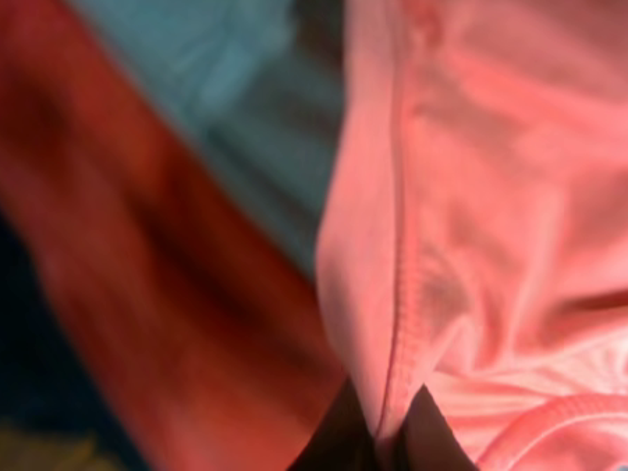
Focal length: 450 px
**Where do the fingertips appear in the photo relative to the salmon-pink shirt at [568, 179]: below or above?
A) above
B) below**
B)

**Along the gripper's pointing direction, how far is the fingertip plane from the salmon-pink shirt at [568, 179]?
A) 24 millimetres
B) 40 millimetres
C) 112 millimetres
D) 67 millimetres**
C)

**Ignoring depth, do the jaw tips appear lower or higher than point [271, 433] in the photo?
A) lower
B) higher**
B)

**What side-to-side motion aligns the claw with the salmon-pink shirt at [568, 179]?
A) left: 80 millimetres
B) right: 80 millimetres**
B)

